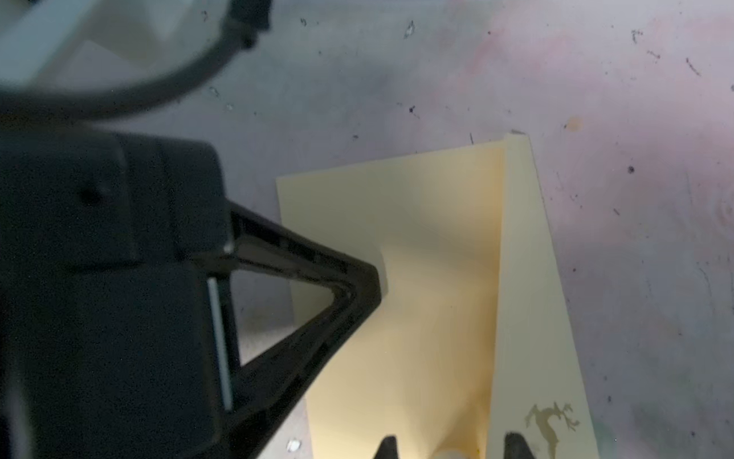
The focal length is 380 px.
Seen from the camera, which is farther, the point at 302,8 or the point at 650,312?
the point at 302,8

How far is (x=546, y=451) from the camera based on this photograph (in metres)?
0.14

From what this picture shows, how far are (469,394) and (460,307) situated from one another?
3.3 cm

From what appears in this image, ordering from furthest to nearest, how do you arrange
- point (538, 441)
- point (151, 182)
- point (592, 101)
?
point (592, 101) > point (538, 441) > point (151, 182)

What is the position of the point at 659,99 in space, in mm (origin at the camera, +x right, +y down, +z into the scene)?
(138, -58, 158)

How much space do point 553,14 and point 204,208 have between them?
0.18 m

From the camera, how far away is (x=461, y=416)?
0.15 meters

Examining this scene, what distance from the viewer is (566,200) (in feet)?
0.52

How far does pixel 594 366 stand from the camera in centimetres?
14.5

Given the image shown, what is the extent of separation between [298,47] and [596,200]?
0.15m

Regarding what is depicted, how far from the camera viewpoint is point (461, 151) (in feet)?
0.55

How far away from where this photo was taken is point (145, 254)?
0.213ft

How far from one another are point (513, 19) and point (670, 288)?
0.447 ft

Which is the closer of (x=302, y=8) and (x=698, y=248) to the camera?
(x=698, y=248)

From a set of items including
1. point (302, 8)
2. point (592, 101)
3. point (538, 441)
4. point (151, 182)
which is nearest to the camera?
point (151, 182)

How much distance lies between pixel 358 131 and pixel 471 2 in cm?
8.0

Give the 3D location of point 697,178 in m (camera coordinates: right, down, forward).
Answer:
(0.152, -0.022, 0.150)

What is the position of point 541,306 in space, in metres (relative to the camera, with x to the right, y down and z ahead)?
(0.074, 0.031, 0.151)

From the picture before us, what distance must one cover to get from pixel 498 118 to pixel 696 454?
0.518ft

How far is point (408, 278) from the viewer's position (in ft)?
0.53

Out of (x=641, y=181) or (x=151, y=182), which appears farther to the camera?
(x=641, y=181)

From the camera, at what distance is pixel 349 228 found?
16.7 cm

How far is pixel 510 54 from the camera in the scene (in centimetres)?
17.1
